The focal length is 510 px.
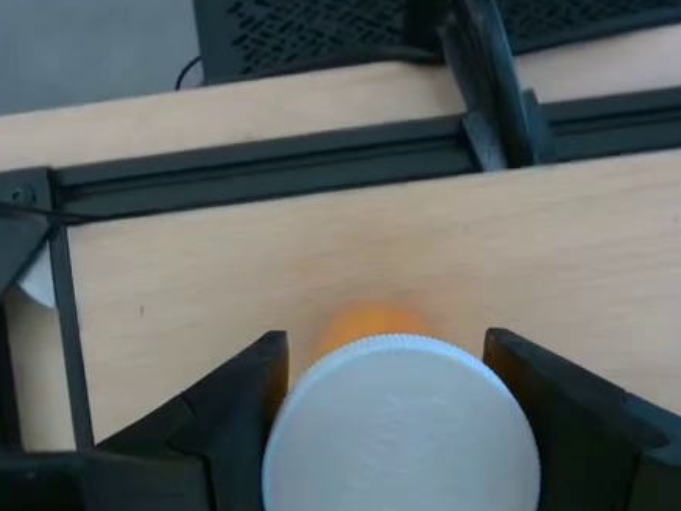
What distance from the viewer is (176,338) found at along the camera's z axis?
151 millimetres

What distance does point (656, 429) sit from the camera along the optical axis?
63 mm

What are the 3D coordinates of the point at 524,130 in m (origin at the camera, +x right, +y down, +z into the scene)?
(0.059, -0.040, 0.163)

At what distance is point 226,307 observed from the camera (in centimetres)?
15.0

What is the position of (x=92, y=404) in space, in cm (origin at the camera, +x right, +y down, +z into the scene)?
(-7.6, 4.6, 15.3)

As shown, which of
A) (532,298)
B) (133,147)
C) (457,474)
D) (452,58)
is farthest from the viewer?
(133,147)

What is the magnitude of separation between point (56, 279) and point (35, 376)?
0.170 feet

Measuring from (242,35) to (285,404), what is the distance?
0.498m

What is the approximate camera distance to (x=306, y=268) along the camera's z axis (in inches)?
5.85

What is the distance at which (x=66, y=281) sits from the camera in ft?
0.536

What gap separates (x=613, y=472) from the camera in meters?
0.064

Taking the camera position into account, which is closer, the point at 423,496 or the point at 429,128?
the point at 423,496

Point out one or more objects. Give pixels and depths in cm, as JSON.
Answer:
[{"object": "white round cap", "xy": [399, 440], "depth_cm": 7.8}]

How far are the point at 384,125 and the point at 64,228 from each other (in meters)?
0.120

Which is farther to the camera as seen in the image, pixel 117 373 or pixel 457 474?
pixel 117 373

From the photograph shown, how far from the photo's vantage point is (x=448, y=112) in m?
0.192

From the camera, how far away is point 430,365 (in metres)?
0.078

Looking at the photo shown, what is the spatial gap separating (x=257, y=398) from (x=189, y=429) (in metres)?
0.019
